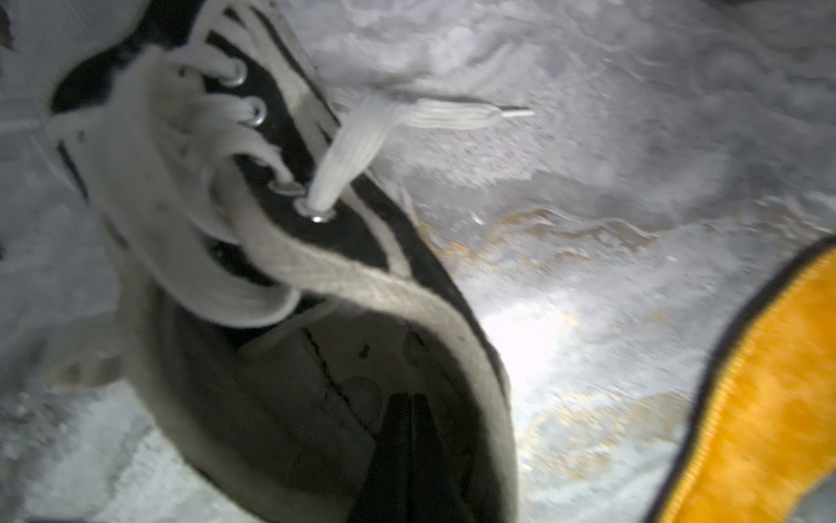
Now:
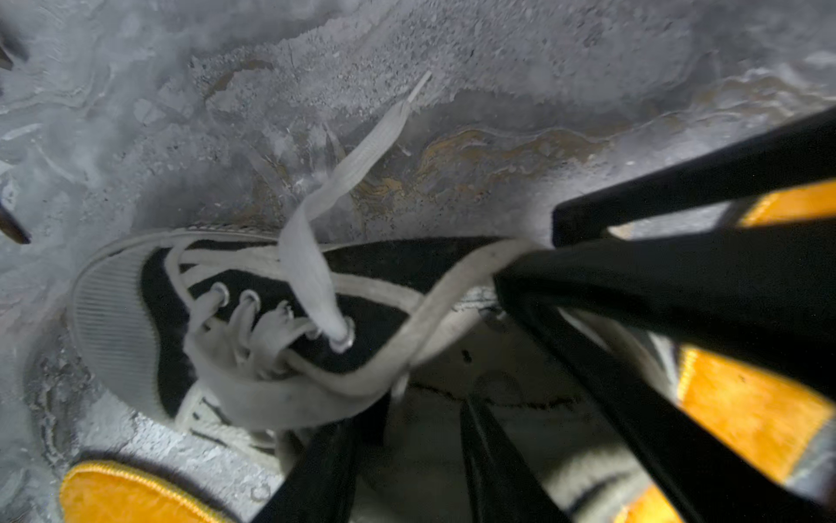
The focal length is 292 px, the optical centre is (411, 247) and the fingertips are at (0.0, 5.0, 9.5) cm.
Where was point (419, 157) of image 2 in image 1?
[490, 227]
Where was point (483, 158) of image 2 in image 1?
[548, 237]
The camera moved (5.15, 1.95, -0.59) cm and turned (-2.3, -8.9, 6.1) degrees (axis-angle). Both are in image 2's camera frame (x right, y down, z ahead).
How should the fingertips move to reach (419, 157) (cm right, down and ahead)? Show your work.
In image 1: (490, 227)
Lens distortion: small
Corrected for the turn = (490, 227) rotated by (2.3, 8.9, -6.1) degrees = (538, 202)
Disparity in x = 538 - 419 = 119 px
Pixels from centre = 538 - 411 = 127 px
Depth = (focal length · move right - pixels from centre · move ahead) / disparity = (292 · 5.15 - 127 · (-0.59)) / 119 = (1503.8 - (-74.93)) / 119 = 1578.73 / 119 = 13.3 cm
Right of the camera ≈ 0.4 cm
Down from the camera ≈ -3.8 cm
From the fingertips = (right, down, depth) - fingertips = (0.4, -3.8, 13.3) - (0.0, 5.0, 9.5) = (0.4, -8.8, 3.8) cm
Between the fingers? no
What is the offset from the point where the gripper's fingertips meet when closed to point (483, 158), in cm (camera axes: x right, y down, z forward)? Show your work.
In image 1: (548, 237)
Lens distortion: small
Corrected for the turn = (548, 237) rotated by (2.3, 8.9, -6.1) degrees = (606, 205)
Disparity in x = 606 - 483 = 123 px
Pixels from centre = 606 - 411 = 195 px
Depth = (focal length · move right - pixels from centre · move ahead) / disparity = (292 · 5.15 - 195 · (-0.59)) / 123 = (1503.8 - (-115.05)) / 123 = 1618.85 / 123 = 13.2 cm
Right of the camera ≈ 3.3 cm
Down from the camera ≈ -3.7 cm
From the fingertips = (right, down, depth) - fingertips = (3.3, -3.7, 13.2) - (0.0, 5.0, 9.5) = (3.3, -8.7, 3.7) cm
Between the fingers? no
